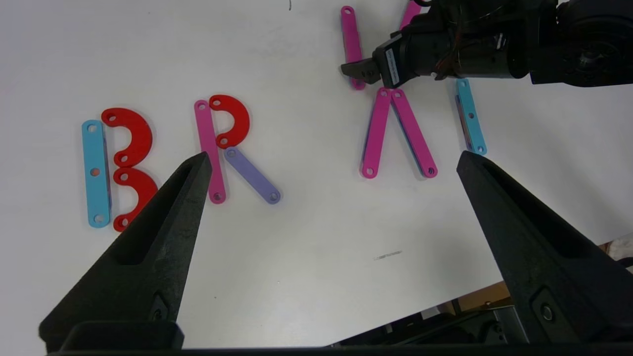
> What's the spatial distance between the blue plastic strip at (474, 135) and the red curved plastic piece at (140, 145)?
roughly 432 mm
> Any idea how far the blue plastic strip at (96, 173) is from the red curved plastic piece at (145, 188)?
Best guess: 54 mm.
